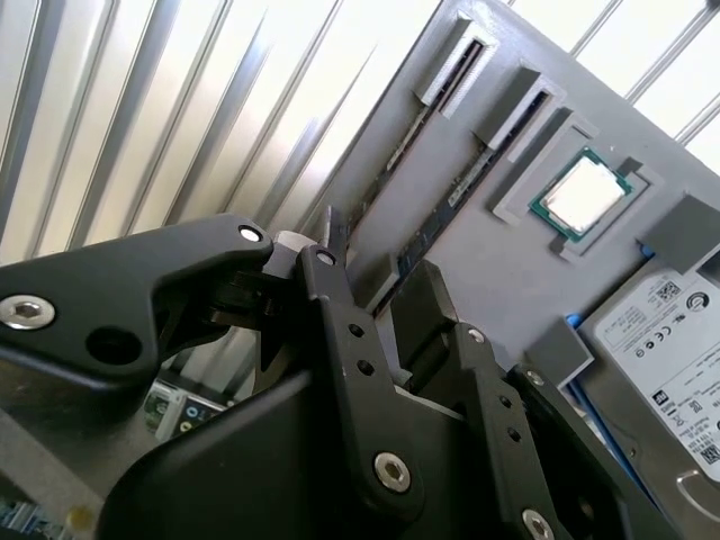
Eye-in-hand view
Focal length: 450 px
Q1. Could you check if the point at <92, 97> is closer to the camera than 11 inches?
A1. Yes.

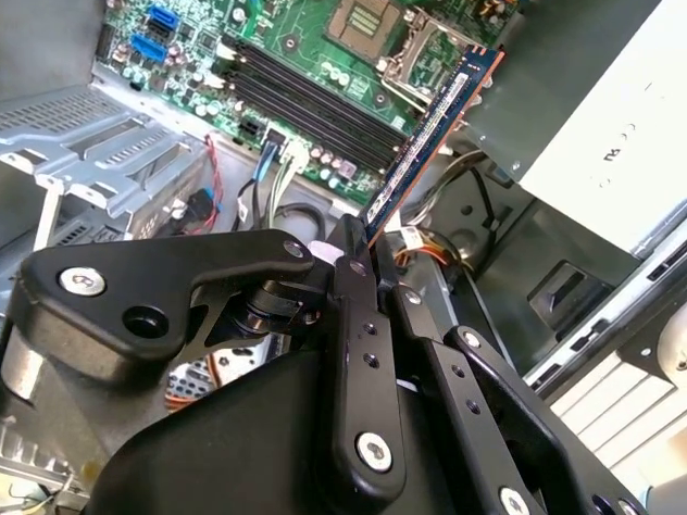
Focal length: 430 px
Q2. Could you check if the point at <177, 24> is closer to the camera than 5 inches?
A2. No.

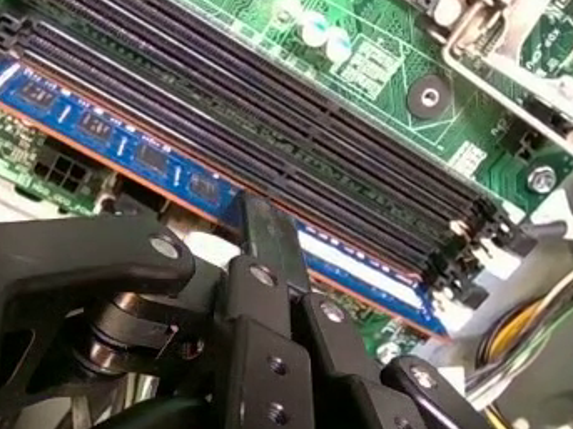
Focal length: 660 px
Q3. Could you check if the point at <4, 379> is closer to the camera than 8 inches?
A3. Yes.

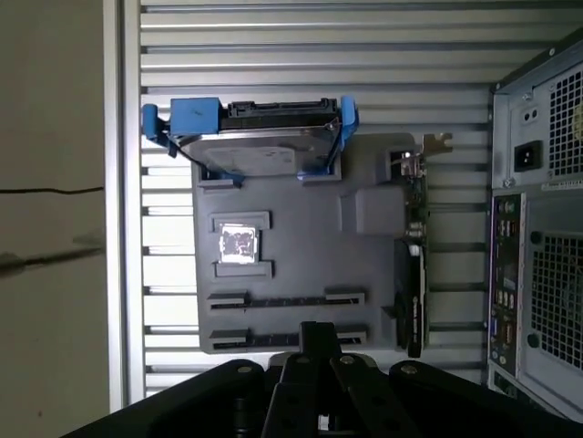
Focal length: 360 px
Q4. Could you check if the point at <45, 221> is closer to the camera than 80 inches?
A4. Yes.

